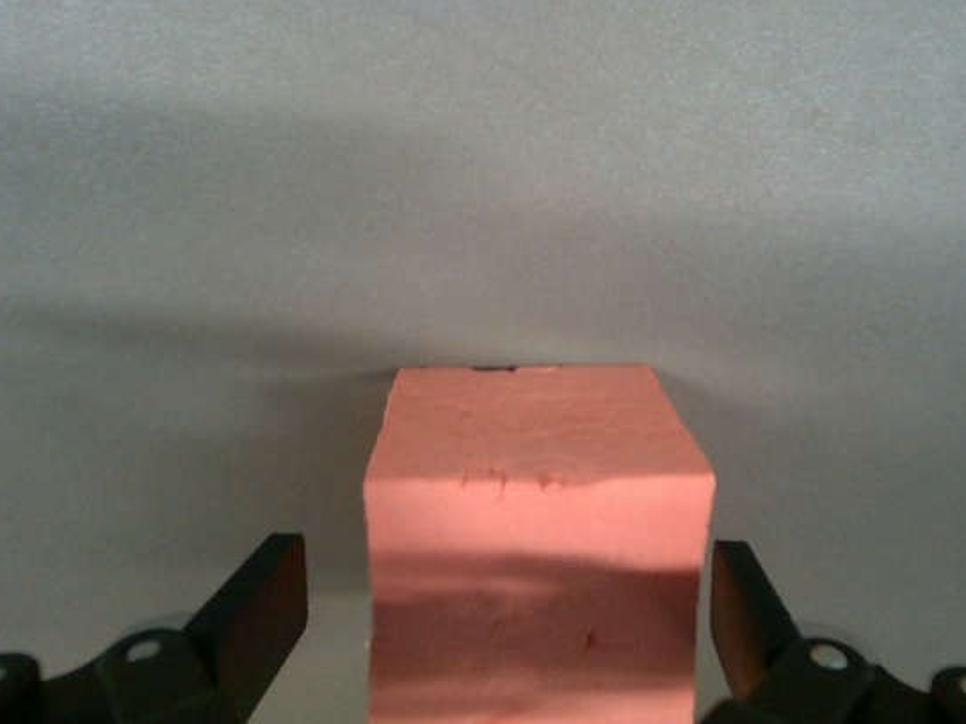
The separation between the fingertips and the orange block at 536,554 measures 0.055m.
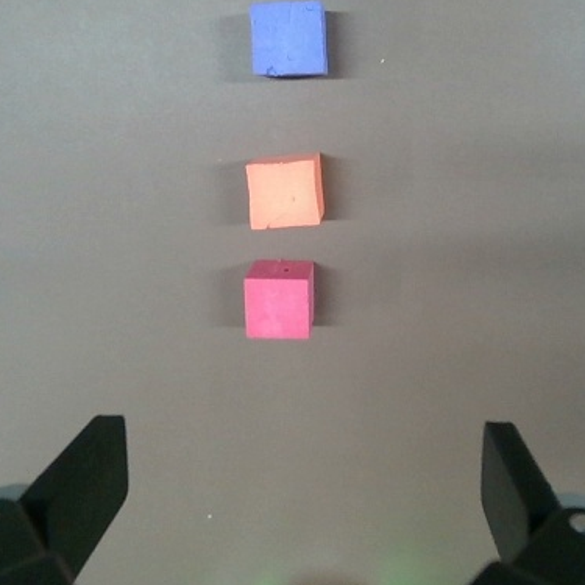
The separation between the fingertips and the orange block measures 0.386m.
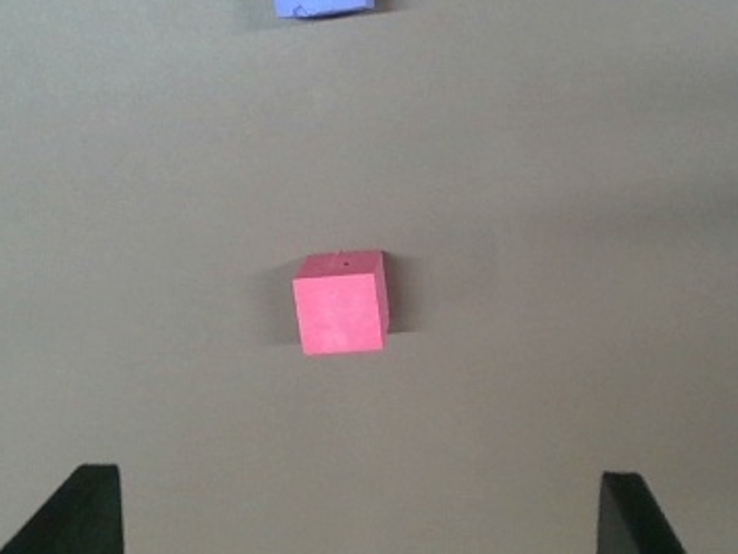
The separation between the fingertips and the red cube measures 0.424m.
